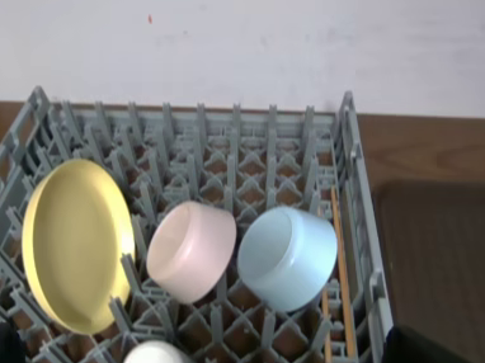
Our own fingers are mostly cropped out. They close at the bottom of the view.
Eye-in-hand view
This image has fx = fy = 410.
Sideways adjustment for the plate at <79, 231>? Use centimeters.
left: 13.0 cm
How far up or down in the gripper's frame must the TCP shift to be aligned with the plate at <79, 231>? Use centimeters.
down: 15.9 cm
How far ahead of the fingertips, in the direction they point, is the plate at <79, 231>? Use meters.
0.326 m
